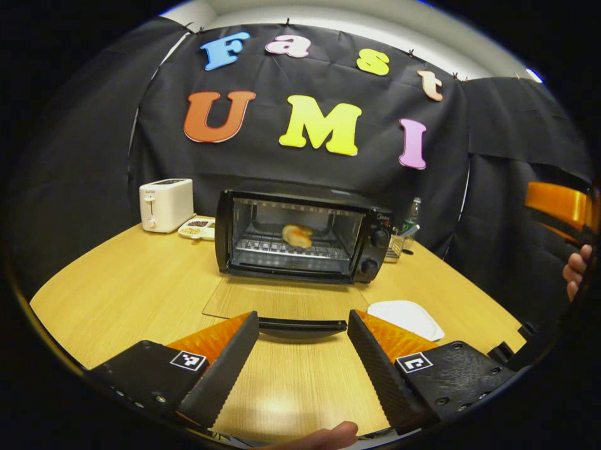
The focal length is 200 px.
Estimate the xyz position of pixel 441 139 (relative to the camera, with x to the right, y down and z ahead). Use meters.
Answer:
(0.754, -0.535, 0.788)

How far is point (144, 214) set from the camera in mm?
495

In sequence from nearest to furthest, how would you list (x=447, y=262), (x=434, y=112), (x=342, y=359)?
(x=342, y=359), (x=434, y=112), (x=447, y=262)

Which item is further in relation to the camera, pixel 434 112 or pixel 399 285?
pixel 434 112

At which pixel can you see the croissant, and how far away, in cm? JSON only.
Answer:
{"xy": [297, 235], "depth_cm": 43.7}

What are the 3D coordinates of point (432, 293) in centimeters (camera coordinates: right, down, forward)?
(33.5, 19.6, 39.9)

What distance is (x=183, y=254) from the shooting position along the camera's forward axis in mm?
443

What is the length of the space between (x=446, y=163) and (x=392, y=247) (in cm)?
74.5

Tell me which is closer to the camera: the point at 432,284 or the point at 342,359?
the point at 342,359

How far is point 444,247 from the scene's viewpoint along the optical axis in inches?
39.23

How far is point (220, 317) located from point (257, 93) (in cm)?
97.0

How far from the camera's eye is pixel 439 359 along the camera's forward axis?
0.172ft

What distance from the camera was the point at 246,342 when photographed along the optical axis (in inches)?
4.35

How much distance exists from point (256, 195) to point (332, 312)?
27.7cm

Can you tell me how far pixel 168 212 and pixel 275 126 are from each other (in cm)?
58.6

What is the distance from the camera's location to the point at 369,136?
807 mm

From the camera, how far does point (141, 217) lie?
0.499m

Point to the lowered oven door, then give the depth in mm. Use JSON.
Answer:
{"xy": [280, 299], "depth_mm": 353}

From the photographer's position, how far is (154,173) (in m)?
0.751
